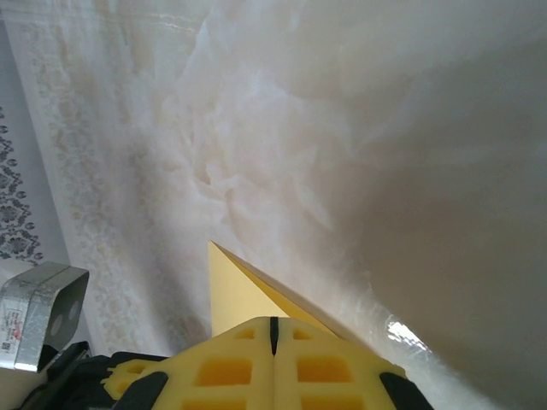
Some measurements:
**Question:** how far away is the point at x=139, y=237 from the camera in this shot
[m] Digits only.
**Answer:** 0.249

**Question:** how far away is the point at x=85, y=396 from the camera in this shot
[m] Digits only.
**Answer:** 0.171

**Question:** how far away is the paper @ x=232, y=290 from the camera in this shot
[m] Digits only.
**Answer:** 0.156

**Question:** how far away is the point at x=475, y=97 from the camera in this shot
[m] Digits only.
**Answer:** 0.064

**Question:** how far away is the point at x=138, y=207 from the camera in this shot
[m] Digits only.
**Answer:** 0.235

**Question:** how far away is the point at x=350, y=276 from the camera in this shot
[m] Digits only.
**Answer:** 0.099

